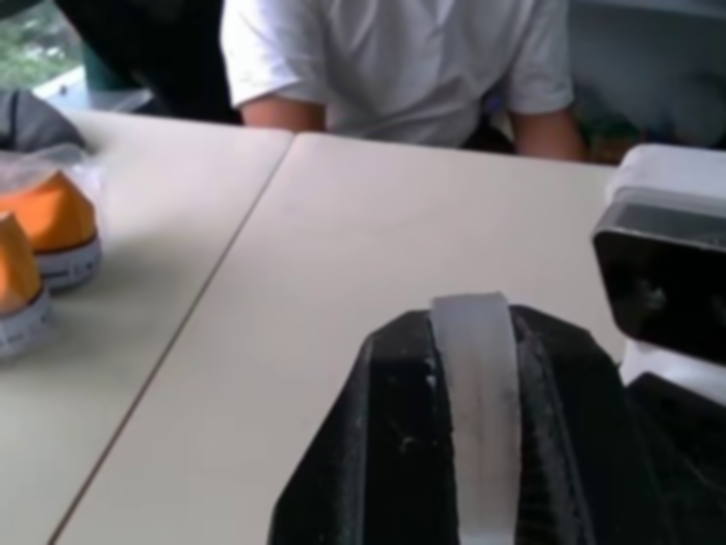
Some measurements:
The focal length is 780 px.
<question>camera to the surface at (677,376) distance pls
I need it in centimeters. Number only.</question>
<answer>19.4</answer>
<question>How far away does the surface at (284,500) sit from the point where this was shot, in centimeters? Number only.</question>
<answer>6.9</answer>
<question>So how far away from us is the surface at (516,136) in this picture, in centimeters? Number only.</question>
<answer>111.1</answer>
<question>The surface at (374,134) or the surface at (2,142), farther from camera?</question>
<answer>surface at (374,134)</answer>
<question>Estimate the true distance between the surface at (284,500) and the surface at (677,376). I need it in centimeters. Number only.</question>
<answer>15.3</answer>
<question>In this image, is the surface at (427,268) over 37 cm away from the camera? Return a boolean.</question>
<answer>true</answer>
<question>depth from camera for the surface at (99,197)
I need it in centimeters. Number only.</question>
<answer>53.9</answer>
